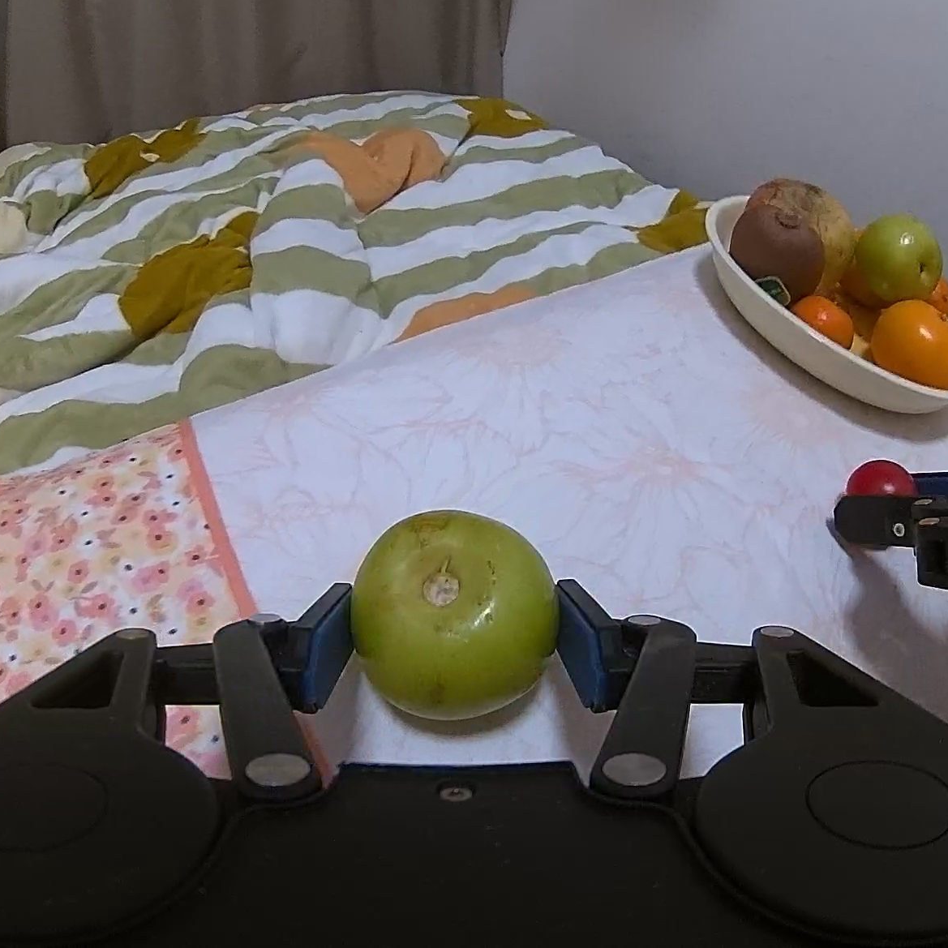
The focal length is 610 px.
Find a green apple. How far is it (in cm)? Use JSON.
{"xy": [451, 602], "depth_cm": 12.7}
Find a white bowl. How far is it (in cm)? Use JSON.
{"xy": [838, 367], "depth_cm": 24.1}
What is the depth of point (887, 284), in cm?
26.0
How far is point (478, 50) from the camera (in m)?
1.151
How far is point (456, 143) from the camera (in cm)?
85.5
